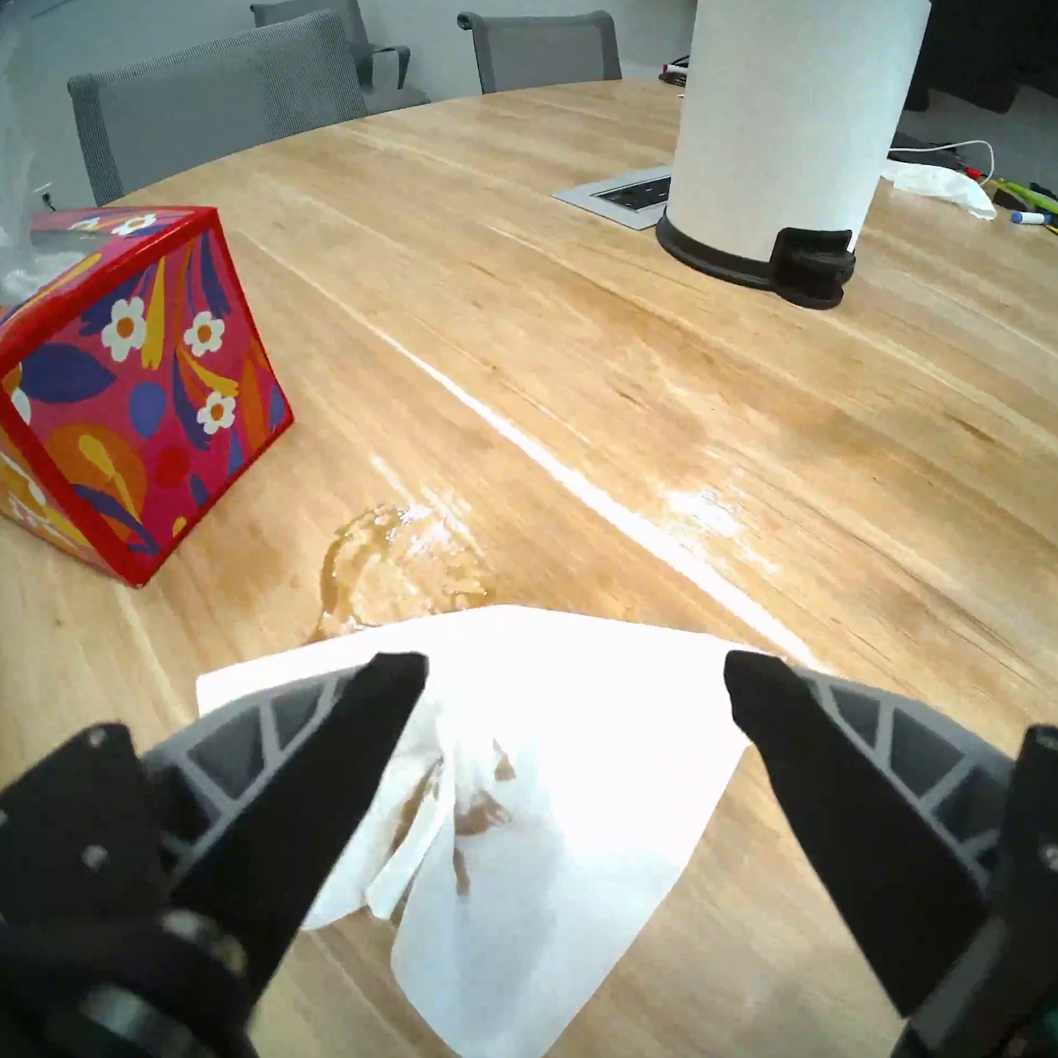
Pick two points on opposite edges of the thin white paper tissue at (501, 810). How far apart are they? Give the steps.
Actual size ≈ 14.3 cm
Endpoints: (450, 614), (560, 1032)
Size in pixels = sqrt((560 - 450)^2 + (1032 - 614)^2) = 432 px
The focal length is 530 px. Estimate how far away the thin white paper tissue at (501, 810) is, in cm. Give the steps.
Distance = focal length * actual size / size in pixels = 530 * 14.3 / 432 = 17.5 cm
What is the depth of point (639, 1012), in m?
0.14
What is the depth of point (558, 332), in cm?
35.6
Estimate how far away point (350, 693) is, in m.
0.09
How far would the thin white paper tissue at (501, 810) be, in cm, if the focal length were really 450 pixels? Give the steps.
Distance = focal length * actual size / size in pixels = 450 * 14.3 / 432 = 14.9 cm
